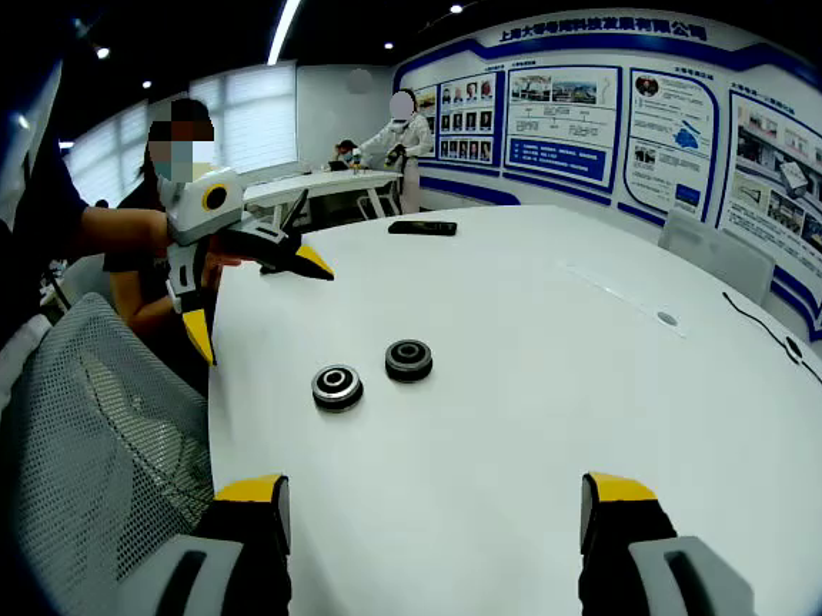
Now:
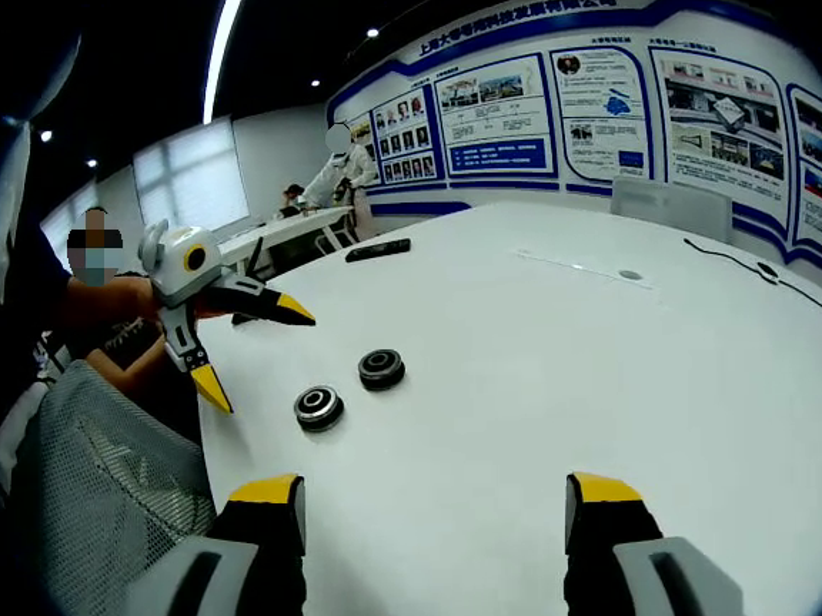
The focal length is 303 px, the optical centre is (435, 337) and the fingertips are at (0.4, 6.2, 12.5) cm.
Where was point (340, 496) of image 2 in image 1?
[351, 484]
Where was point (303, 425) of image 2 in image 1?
[318, 403]
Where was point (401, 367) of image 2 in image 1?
[430, 363]
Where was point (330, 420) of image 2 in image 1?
[347, 403]
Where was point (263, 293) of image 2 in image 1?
[283, 241]
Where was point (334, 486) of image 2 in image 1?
[346, 472]
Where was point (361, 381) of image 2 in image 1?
[386, 369]
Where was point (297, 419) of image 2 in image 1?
[313, 396]
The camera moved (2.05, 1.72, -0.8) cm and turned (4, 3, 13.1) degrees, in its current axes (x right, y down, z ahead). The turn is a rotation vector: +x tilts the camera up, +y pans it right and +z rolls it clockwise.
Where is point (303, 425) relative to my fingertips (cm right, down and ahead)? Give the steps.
In image 1: (318, 403)
Lens distortion: too large to triangulate
Depth: about 22.9 cm
Right of the camera: about -11.1 cm
Down from the camera: about 7.4 cm
Offset = (right, down, depth) - fingertips = (-11.1, 7.4, 22.9) - (0.4, 6.2, 12.5) = (-11.5, 1.2, 10.4) cm
Is that point where the fingertips would close? no
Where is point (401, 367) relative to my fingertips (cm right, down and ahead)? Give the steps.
In image 1: (430, 363)
Lens distortion: small
With the camera's turn undone = (430, 363) rotated by (-4, -3, -13.1) degrees = (423, 387)
Disparity in x = 423 - 401 = 22 px
Pixels from centre = 423 - 435 = -12 px
Depth = (focal length * move right - pixels from centre * move ahead) / disparity = (303 * 2.05 - (-12) * (-0.8)) / 22 = (621.15 - 9.6) / 22 = 611.55 / 22 = 27.8 cm
Right of the camera = (x - centre x) * depth / focal length = (401 - 435) * 27.8 / 303 = -3.1 cm
Down from the camera = (y - centre y) * depth / focal length = (367 - 337) * 27.8 / 303 = 2.8 cm
Offset = (right, down, depth) - fingertips = (-3.1, 2.8, 27.8) - (0.4, 6.2, 12.5) = (-3.5, -3.4, 15.3) cm
Is that point where the fingertips would close? no
